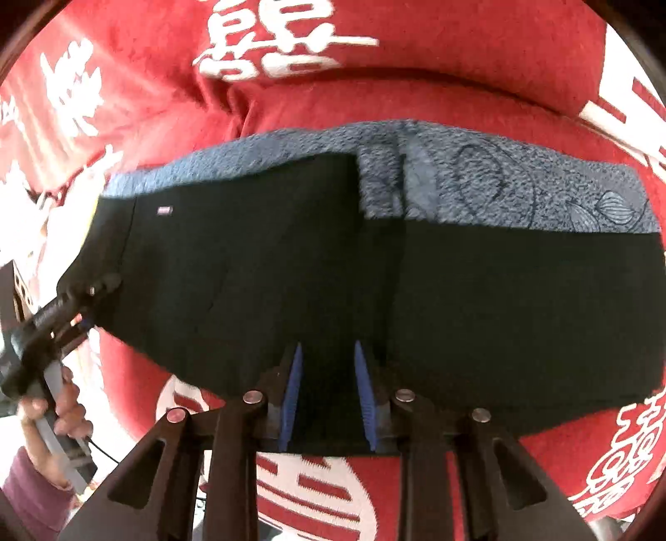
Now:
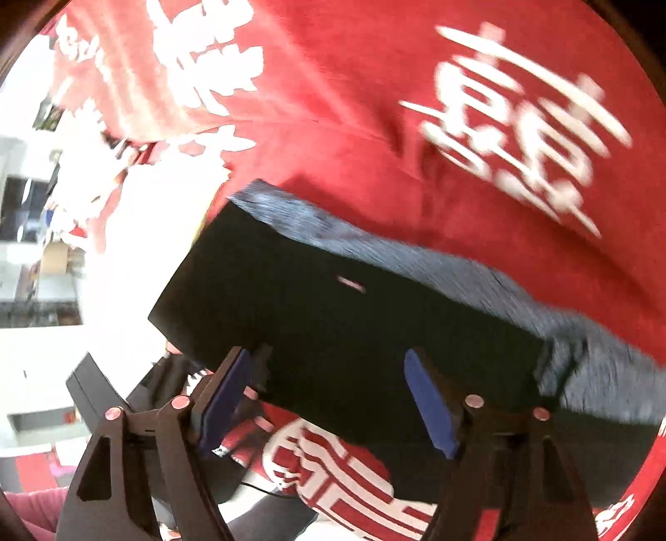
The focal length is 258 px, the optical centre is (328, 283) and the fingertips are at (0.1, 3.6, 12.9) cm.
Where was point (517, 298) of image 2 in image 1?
[297, 135]
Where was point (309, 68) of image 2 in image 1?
[122, 65]
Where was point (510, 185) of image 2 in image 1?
[274, 63]
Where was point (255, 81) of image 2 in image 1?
[101, 94]
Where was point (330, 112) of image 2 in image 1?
[145, 93]
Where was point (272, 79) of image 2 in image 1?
[108, 86]
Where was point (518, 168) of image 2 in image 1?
[272, 46]
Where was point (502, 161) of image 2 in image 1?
[259, 50]
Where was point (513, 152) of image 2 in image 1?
[265, 38]
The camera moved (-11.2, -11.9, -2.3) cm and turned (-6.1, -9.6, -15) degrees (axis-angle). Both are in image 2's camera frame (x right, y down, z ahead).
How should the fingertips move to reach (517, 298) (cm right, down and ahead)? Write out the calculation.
In image 1: (297, 135)
Lens distortion: too large to triangulate
Depth ≈ 15.9 cm
Right of the camera ≈ 14.6 cm
Down from the camera ≈ 1.1 cm
Offset = (right, down, depth) − fingertips = (14.6, 1.1, 15.9) − (0.1, 3.6, 12.9) = (14.5, -2.5, 3.0) cm
Is that point where the fingertips would close? no
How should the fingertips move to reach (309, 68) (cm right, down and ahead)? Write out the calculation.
In image 1: (122, 65)
Lens distortion: too large to triangulate
Depth ≈ 14.9 cm
Right of the camera ≈ -1.5 cm
Down from the camera ≈ -16.9 cm
Offset = (right, down, depth) − fingertips = (-1.5, -16.9, 14.9) − (0.1, 3.6, 12.9) = (-1.6, -20.5, 2.0) cm
Is that point where the fingertips would close? no
